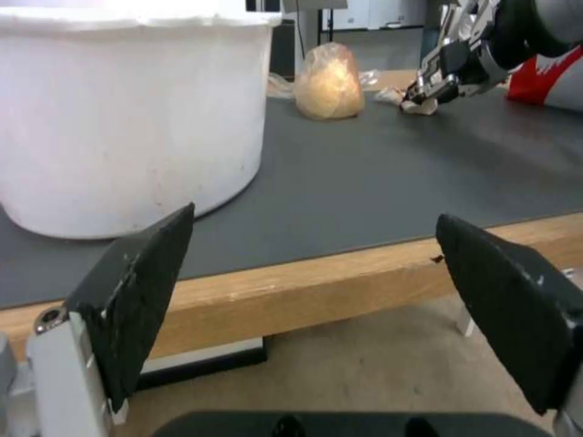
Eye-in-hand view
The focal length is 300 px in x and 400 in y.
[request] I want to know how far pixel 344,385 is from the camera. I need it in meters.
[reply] approx. 1.025 m
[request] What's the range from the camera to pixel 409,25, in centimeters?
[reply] approx. 283.4 cm
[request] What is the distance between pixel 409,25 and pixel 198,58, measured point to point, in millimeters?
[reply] approx. 3228 mm
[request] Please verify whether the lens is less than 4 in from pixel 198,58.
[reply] no
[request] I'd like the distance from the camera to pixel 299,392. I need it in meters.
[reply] approx. 1.003 m
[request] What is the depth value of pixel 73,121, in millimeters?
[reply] approx. 135 mm
